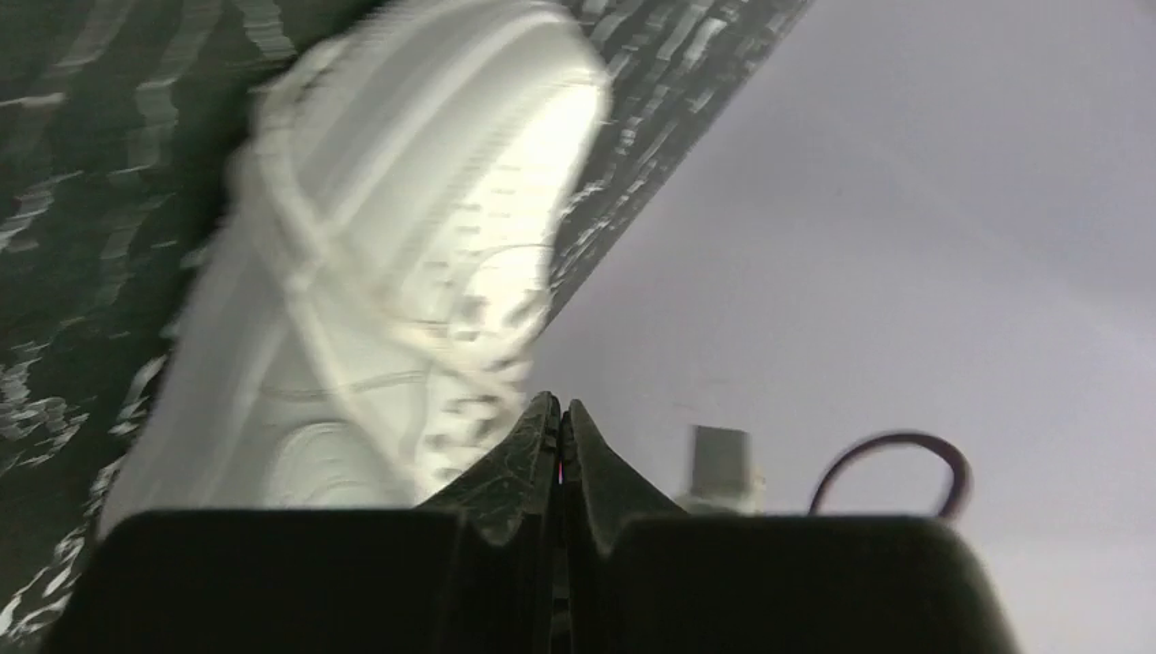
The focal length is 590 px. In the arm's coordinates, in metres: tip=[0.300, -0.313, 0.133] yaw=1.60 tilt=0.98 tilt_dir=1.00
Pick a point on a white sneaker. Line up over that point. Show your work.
White sneaker: at (371, 300)
Going straight down, the gripper lands at: (339, 221)
Gap right in the image ≈ -0.010 m, ignoring height (the point only appears right of the landing spot because of the viewpoint)
Gap up in the image ≈ -0.016 m
Image right, in the arm's axes = (cos(yaw), sin(yaw)) = (cos(1.60), sin(1.60)) = (-0.029, 1.000)
Image up, in the arm's axes = (-sin(yaw), cos(yaw)) = (-1.000, -0.029)
Move = gap right × image right + gap up × image up = -0.010 × (-0.029, 1.000) + (-0.016) × (-1.000, -0.029) = (0.016, -0.010) m
New position = tip + move = (0.300, -0.313) + (0.016, -0.010) = (0.316, -0.323) m
Length of the move = √(0.016² + (-0.010)²) = 0.019 m
Already lined up (within 0.02 m)? 0.019 < 0.02, so yes
